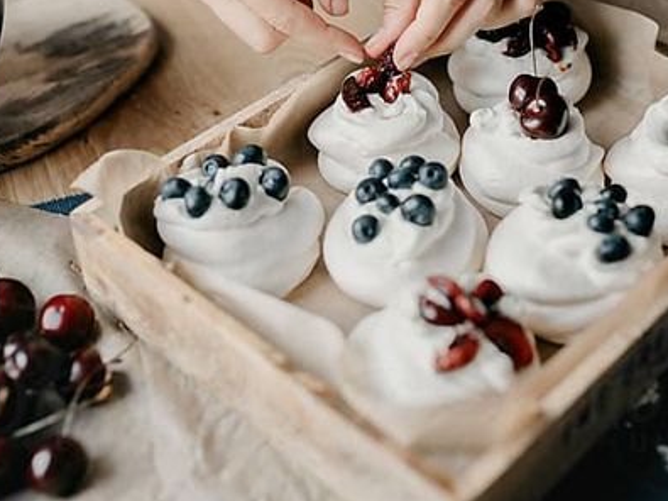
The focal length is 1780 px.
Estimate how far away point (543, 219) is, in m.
0.802
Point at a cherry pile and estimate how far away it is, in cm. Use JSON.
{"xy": [472, 322], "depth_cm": 75.4}
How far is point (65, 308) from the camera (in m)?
0.811
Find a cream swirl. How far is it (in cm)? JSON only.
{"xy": [416, 356], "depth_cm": 74.8}
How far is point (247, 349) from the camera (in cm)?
74.5
